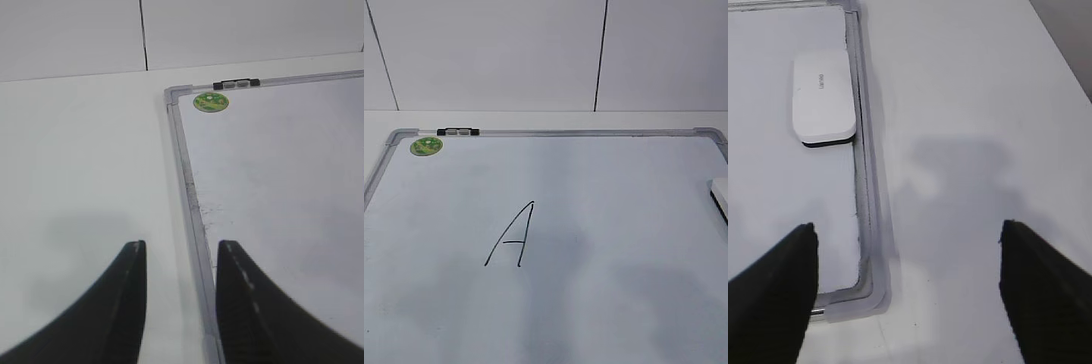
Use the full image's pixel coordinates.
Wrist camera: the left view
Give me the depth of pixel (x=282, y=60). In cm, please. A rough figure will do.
approximately 65 cm
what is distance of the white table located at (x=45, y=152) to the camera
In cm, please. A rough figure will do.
approximately 50 cm
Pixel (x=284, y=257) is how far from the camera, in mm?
approximately 381 mm
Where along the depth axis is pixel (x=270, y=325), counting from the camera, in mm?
approximately 74 mm
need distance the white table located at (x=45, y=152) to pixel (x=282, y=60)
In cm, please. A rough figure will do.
approximately 43 cm
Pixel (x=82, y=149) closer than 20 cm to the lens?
no
